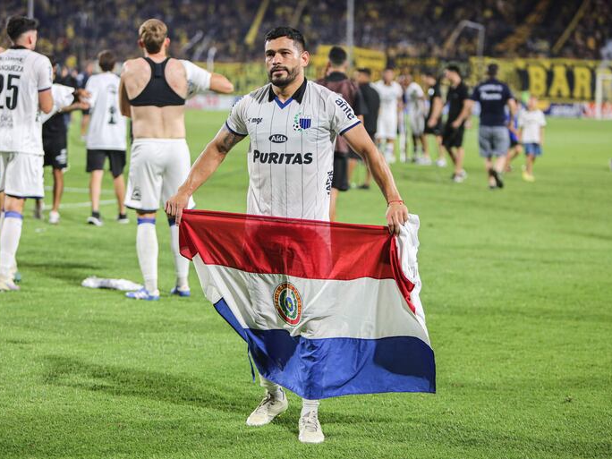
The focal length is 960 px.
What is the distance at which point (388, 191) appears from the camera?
197 inches

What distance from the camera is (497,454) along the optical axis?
485 centimetres

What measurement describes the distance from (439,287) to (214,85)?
303 centimetres

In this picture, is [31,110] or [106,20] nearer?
[31,110]

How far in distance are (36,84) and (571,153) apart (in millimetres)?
22951

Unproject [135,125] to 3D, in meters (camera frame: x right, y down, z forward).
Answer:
(-1.47, -0.90, 8.25)

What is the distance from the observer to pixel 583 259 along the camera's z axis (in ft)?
36.6

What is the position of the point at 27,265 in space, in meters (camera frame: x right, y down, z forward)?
(-2.92, 0.37, 9.99)

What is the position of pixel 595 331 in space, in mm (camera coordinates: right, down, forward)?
(2312, 815, 7687)

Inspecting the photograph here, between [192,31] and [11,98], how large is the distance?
5443 cm

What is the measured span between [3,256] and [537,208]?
993 cm

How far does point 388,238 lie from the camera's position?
5.05 m

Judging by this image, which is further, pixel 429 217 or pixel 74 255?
pixel 429 217

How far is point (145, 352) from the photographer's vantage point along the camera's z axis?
265 inches

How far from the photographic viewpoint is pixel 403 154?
25927mm

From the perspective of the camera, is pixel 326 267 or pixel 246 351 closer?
pixel 326 267

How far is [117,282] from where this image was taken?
889 cm

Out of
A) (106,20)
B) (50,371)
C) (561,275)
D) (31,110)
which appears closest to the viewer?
(50,371)

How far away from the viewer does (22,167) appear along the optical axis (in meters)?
8.61

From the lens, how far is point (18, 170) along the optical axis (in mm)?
8600

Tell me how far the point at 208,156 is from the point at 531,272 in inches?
228

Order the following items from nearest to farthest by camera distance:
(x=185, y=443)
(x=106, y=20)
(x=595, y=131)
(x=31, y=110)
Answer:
(x=185, y=443)
(x=31, y=110)
(x=595, y=131)
(x=106, y=20)

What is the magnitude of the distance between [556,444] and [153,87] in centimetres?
466
